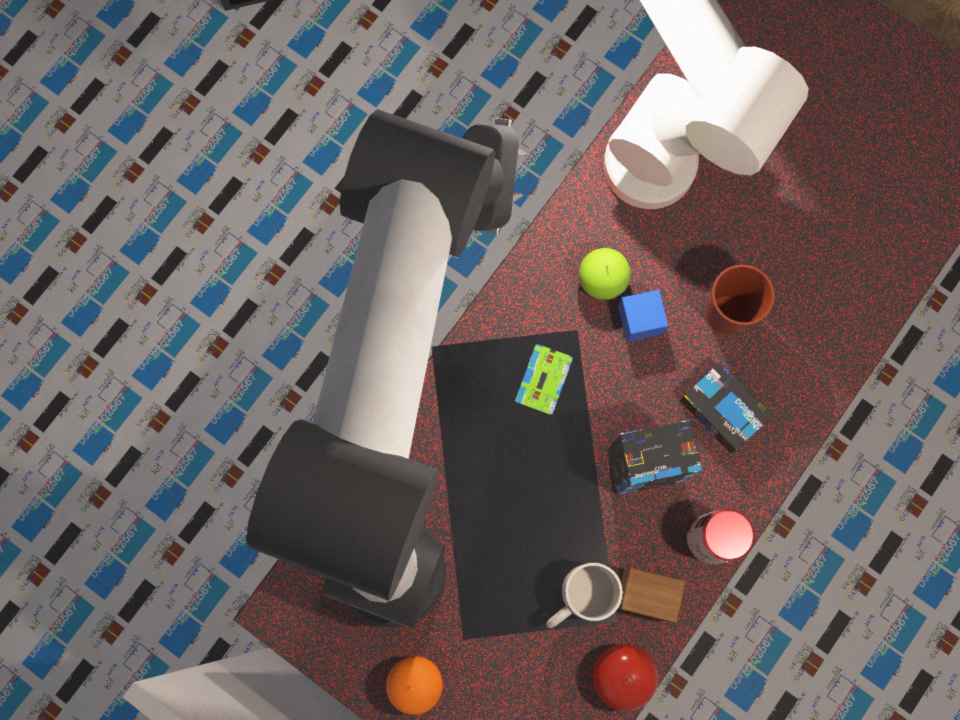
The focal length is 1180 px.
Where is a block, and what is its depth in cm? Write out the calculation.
Pixel: (651, 594)
Endpoints: (622, 587), (680, 602)
Apparent span = sqrt((680 - 622)**2 + (602 - 587)**2) = 60 px
Physical span ~ 7.6 cm
Distance from the camera = focal length * physical span / apparent span = 1180 * 7.6 / 60 = 149.5 cm
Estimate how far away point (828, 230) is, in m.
1.665
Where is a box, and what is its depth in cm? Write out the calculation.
Pixel: (726, 408)
Endpoints: (700, 381), (752, 434)
Apparent span = sqrt((752 - 700)**2 + (434 - 381)**2) = 74 px
Physical span ~ 9.7 cm
Distance from the camera = focal length * physical span / apparent span = 1180 * 9.7 / 74 = 154.7 cm
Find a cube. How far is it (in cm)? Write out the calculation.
Pixel: (643, 315)
Endpoints: (638, 294), (647, 337)
Apparent span = sqrt((647 - 638)**2 + (337 - 294)**2) = 44 px
Physical span ~ 5.9 cm
Distance from the camera = focal length * physical span / apparent span = 1180 * 5.9 / 44 = 158.2 cm
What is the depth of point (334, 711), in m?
2.002
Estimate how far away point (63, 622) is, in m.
2.171
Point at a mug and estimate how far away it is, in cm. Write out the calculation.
Pixel: (589, 593)
Endpoints: (578, 566), (586, 619)
Apparent span = sqrt((586 - 578)**2 + (619 - 566)**2) = 54 px
Physical span ~ 7.0 cm
Distance from the camera = focal length * physical span / apparent span = 1180 * 7.0 / 54 = 153.0 cm
